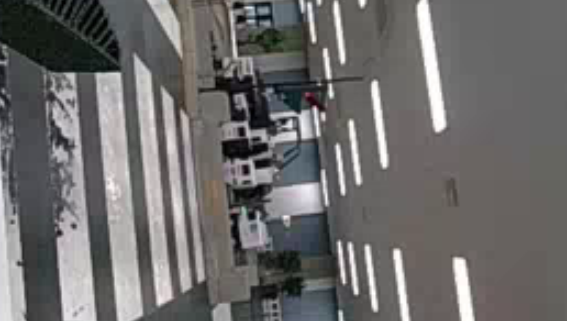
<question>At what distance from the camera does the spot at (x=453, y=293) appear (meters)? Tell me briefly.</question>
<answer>Measured from the camera, the spot at (x=453, y=293) is 4.469 m away.</answer>
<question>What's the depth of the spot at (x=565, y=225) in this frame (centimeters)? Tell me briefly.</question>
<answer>The spot at (x=565, y=225) is at a depth of 256.7 cm.</answer>
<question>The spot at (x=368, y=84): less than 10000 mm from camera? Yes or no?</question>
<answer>Yes.</answer>
